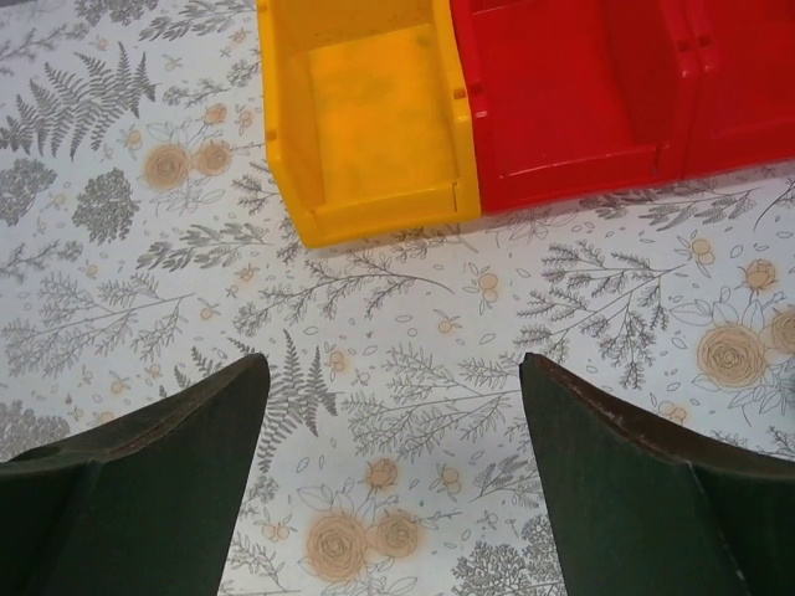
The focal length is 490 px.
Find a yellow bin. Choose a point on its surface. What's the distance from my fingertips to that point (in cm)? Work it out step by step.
Where the fingertips would meet: pixel (393, 366), depth: about 14.9 cm
Yellow bin: pixel (368, 118), depth: about 36.6 cm
Ahead = object depth - fingertip depth = 36.6 - 14.9 = 21.7 cm
Right of the fingertips: about -2.1 cm
Down from the fingertips: about -15.8 cm
Distance = sqrt(ahead^2 + right^2 + down^2) = sqrt(21.7^2 + (-2.1)^2 + (-15.8)^2) = 26.9 cm
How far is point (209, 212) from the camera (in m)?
0.376
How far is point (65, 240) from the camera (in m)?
0.393
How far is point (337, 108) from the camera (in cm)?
37.1
